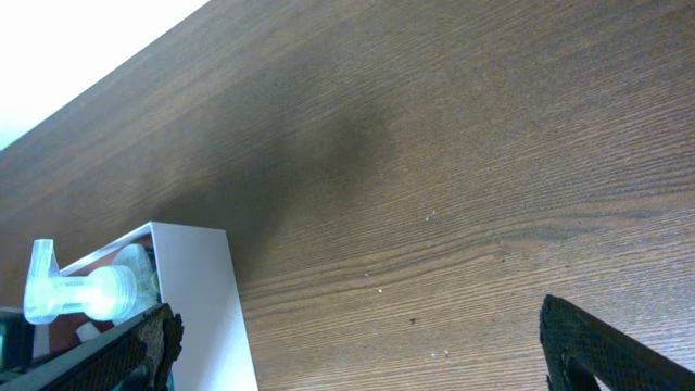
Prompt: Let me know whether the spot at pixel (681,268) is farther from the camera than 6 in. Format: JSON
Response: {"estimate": true}

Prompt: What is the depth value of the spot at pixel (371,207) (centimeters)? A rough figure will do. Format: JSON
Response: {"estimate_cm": 32}

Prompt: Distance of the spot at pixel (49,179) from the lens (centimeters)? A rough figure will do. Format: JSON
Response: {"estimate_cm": 58}

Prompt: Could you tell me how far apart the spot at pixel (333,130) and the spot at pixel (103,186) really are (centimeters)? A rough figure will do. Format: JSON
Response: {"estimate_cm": 38}

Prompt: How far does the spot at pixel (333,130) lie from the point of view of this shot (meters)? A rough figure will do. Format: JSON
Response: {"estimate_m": 0.36}

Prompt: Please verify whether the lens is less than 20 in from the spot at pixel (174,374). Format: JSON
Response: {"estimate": true}

